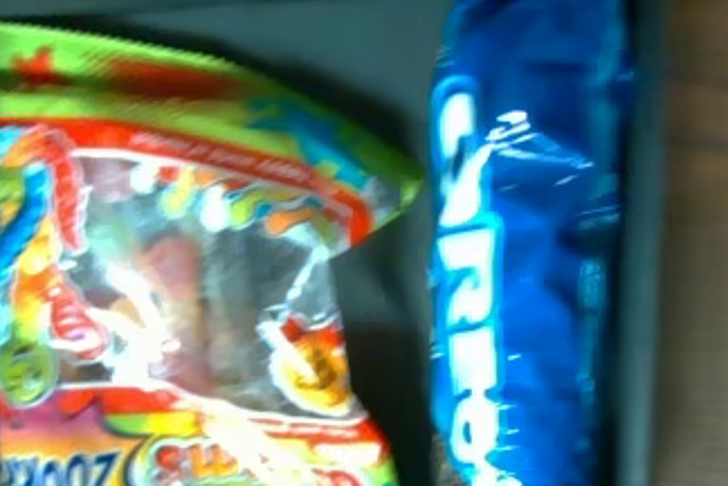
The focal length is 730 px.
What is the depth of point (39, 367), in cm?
21.0
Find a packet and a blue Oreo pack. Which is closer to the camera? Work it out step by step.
Packet: pixel (176, 190), depth: about 18.2 cm
Blue Oreo pack: pixel (531, 75), depth: about 14.8 cm
Compare the depths: 14.8 < 18.2
Closer to the camera: blue Oreo pack
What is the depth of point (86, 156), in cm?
19.0
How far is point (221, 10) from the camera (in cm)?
19.5
